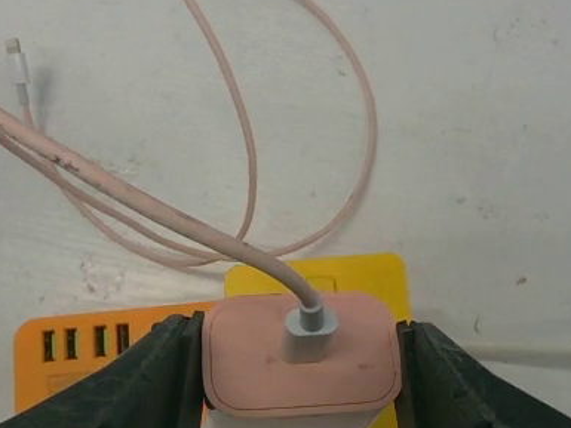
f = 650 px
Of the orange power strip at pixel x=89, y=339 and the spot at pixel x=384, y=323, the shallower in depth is the spot at pixel x=384, y=323.
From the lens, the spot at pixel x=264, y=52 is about 32.7 cm away.
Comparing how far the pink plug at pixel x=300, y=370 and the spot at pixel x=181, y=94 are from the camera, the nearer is the pink plug at pixel x=300, y=370.
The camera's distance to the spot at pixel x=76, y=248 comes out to 30.9 cm.
